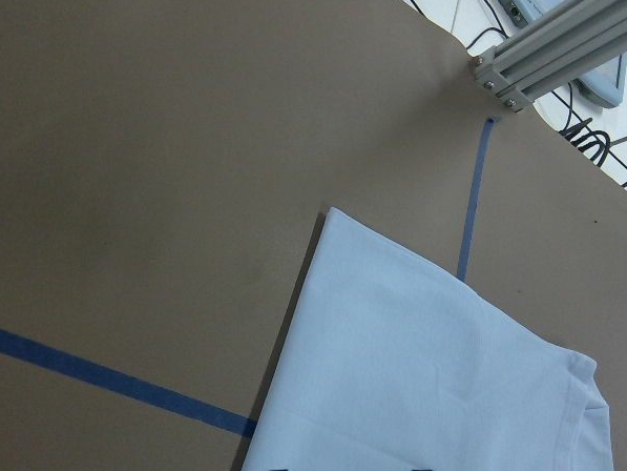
Of the surface at (380, 321) and the surface at (24, 47), which has the smaller depth?
surface at (24, 47)
Compute the depth difference, the surface at (189, 200) minus the surface at (72, 274). Report lengths in cm. Leave out the unit.
4.5
i need the depth for the surface at (141, 364)
Report lengths in cm. Leave out the unit.
27.1
Estimate the distance from the camera to the surface at (105, 350). Report lengths in cm. Leave out the unit.
26.3
How far is the surface at (623, 4) from where the picture was taken in cm? Leave out the unit.
38.4
Measure the surface at (141, 364) to the surface at (24, 47), straight line. Report lengths in cm. Leave out the unit.
19.2
